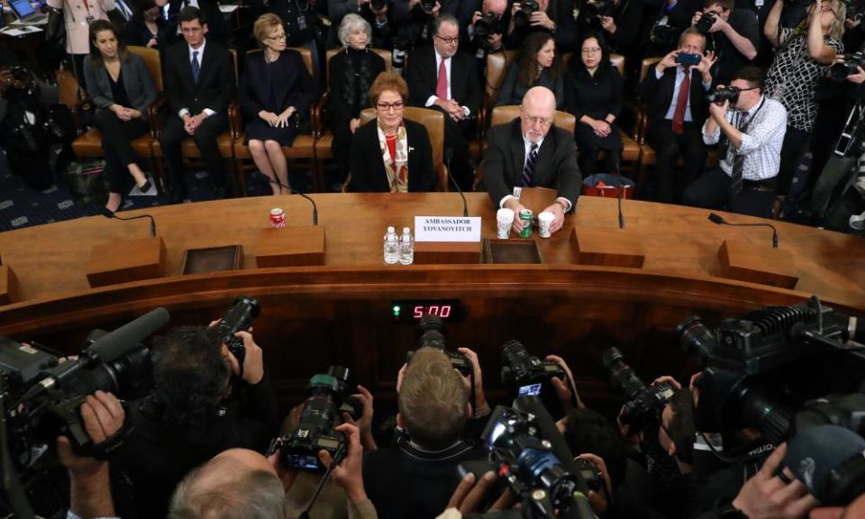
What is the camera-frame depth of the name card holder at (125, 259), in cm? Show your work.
Opposite edges: (86, 267), (165, 255)
Real size across the line of sight ≈ 30.1 cm
Apparent size = √((165 - 86)² + (267 - 255)²) = 80 px
Focal length ≈ 640 px
Distance = focal length · real size / apparent size = 640 · 30.1 / 80 = 240.8 cm
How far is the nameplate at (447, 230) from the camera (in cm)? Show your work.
Opposite edges: (414, 229), (481, 229)
Real size across the line of sight ≈ 26.6 cm
Apparent size = 481 - 414 = 67 px
Distance = focal length · real size / apparent size = 640 · 26.6 / 67 = 254.1 cm
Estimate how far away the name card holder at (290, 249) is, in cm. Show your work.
Opposite edges: (254, 248), (325, 244)
Real size across the line of sight ≈ 27.8 cm
Apparent size = √((325 - 254)² + (248 - 244)²) = 71 px
Distance = focal length · real size / apparent size = 640 · 27.8 / 71 = 250.6 cm
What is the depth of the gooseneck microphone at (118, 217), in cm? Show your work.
Opposite edges: (99, 210), (157, 234)
Real size across the line of sight ≈ 25.9 cm
Apparent size = √((157 - 99)² + (234 - 210)²) = 63 px
Distance = focal length · real size / apparent size = 640 · 25.9 / 63 = 263.1 cm
